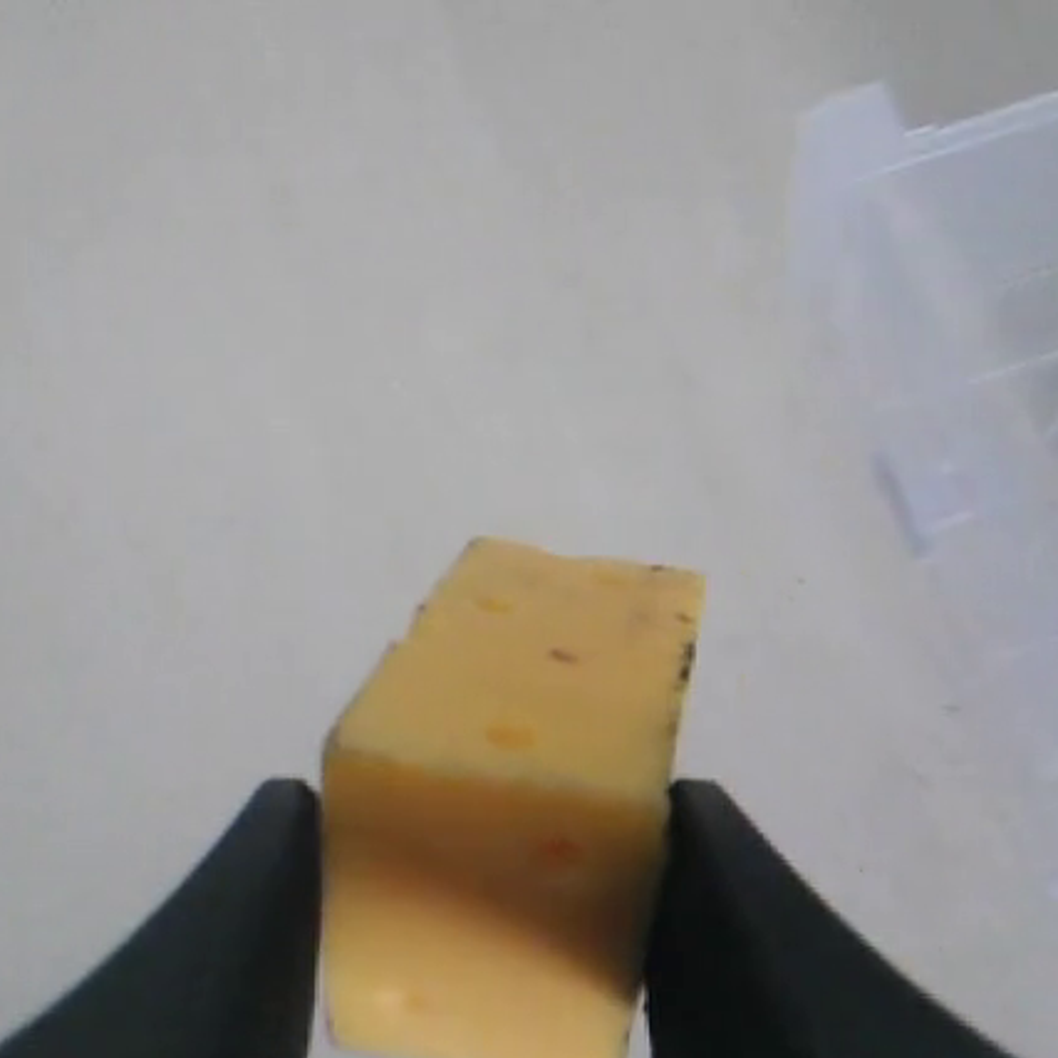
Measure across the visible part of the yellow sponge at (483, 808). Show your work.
Actual size ≈ 3.1 cm
Edges: (323, 783), (665, 838)
Size in pixels = √((665 − 323)² + (838 − 783)²) = 346 px
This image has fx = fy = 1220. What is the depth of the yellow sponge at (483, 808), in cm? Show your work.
Depth = focal length × actual size / size in pixels = 1220 × 3.1 / 346 = 10.9 cm
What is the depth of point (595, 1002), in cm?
12.0
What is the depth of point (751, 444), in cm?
45.7
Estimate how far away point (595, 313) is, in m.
0.486
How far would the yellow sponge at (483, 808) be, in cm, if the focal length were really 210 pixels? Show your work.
Depth = focal length × actual size / size in pixels = 210 × 3.1 / 346 = 1.9 cm
